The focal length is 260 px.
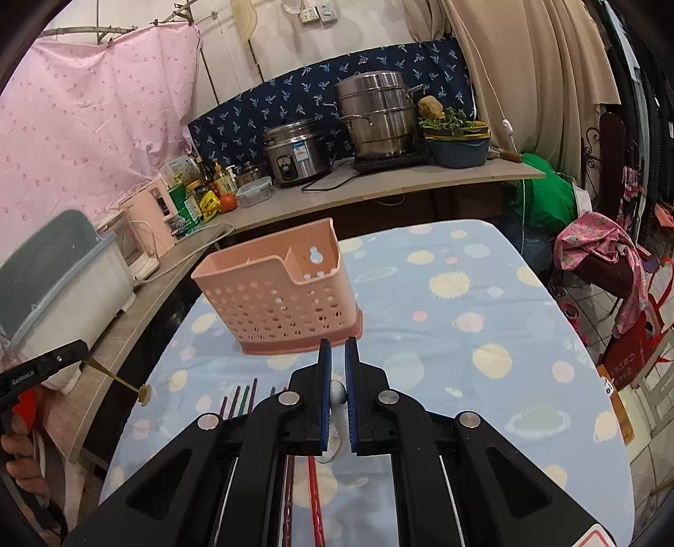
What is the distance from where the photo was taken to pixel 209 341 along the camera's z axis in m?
0.417

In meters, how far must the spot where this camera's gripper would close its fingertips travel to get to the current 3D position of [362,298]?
0.268

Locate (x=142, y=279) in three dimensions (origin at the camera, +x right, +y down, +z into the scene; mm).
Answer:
(-560, -9, 590)

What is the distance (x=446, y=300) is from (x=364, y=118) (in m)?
0.710

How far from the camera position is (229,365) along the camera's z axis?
35.6cm

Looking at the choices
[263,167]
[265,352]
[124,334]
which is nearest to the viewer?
[265,352]

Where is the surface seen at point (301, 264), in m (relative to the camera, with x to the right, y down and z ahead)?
(-0.048, -0.023, 0.335)

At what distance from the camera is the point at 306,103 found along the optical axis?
1.014 metres

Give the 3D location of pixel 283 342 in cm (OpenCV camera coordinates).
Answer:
(-7.5, 8.1, 34.2)

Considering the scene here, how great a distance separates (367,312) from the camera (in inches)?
14.52

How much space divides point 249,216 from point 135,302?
19.23 inches

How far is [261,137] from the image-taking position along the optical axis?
1143mm

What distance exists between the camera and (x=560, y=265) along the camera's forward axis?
694 millimetres

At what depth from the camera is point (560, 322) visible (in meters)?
0.242

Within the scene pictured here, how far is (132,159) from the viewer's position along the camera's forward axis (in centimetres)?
73.8

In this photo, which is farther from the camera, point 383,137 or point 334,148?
point 334,148

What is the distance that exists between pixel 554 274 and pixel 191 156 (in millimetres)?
1976

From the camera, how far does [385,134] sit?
0.782 metres

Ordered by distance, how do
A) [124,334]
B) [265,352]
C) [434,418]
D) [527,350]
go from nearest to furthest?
[434,418] → [527,350] → [265,352] → [124,334]

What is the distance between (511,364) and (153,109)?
58.63 inches

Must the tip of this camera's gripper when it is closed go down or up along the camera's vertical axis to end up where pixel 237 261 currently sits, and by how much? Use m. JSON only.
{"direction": "up", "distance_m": 0.066}

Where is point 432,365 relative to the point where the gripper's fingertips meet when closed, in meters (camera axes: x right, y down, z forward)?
(0.103, 0.055, 0.138)

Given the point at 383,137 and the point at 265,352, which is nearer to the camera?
the point at 265,352

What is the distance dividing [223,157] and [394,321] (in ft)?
4.401

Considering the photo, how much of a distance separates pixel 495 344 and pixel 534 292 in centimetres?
11.9

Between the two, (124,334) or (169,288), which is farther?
(169,288)

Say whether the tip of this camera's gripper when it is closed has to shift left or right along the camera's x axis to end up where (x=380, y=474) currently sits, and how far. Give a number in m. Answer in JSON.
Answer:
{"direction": "right", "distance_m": 0.037}
